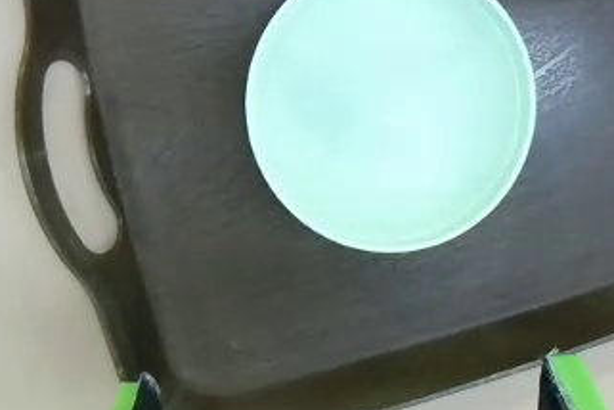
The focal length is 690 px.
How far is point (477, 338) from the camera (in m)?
0.333
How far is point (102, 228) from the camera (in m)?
0.292
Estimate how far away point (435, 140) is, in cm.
28.9
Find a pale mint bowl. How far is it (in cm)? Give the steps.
Location: (389, 81)
Edges: (247, 103), (534, 103)
Apparent span = 534 − 247 = 287 px
Physical span ≈ 11.4 cm
Distance = focal length × physical span ÷ apparent span = 690 × 11.4 ÷ 287 = 27.4 cm
